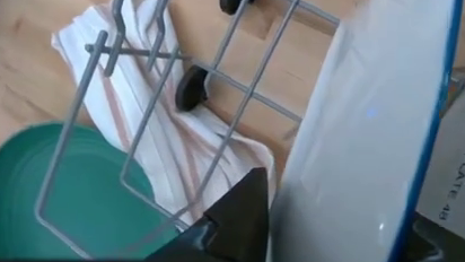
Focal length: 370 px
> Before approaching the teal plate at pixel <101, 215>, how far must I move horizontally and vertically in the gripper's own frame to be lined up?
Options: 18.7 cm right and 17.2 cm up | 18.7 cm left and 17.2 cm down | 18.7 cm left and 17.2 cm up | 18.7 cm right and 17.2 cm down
18.7 cm left and 17.2 cm down
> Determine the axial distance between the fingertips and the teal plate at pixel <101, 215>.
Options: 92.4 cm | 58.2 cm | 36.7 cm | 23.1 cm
23.1 cm
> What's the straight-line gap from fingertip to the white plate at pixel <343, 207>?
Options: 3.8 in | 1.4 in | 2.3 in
1.4 in
